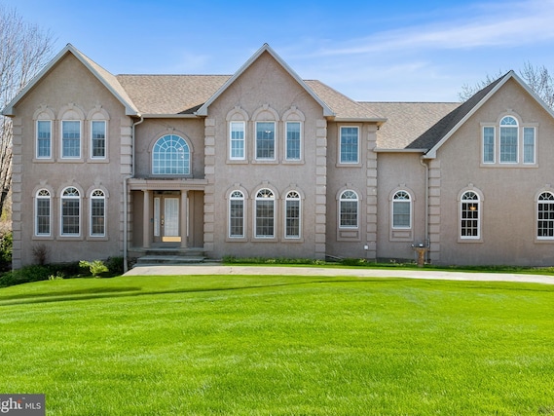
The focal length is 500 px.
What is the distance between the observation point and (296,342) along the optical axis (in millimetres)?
7881

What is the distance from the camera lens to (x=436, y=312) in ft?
33.7

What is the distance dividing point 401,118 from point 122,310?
19.7 metres

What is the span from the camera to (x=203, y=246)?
23.4 meters

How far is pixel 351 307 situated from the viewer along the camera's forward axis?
34.8ft

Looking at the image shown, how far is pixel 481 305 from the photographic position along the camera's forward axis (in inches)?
435

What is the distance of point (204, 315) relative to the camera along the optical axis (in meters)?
10.00

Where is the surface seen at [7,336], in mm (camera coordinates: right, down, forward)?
(-4537, 2163, 8459)

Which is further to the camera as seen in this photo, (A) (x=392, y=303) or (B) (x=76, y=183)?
(B) (x=76, y=183)

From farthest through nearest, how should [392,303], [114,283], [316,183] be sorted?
[316,183] → [114,283] → [392,303]

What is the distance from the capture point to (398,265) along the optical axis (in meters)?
21.7

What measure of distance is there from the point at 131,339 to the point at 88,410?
9.41 feet

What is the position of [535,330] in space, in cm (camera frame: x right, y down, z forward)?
(449, 213, 851)

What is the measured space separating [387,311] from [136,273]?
1100 cm

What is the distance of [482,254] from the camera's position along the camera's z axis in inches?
898

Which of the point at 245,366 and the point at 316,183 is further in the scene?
the point at 316,183

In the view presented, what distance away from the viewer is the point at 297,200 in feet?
74.8

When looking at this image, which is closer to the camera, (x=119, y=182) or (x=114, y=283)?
(x=114, y=283)

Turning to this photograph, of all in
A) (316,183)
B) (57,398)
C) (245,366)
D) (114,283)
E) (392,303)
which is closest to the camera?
(57,398)

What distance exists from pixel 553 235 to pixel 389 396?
20557 mm

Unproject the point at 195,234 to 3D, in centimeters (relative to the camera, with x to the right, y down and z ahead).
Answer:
(-387, 125, 2362)

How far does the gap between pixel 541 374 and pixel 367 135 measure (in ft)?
59.6

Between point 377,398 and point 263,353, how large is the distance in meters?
2.21
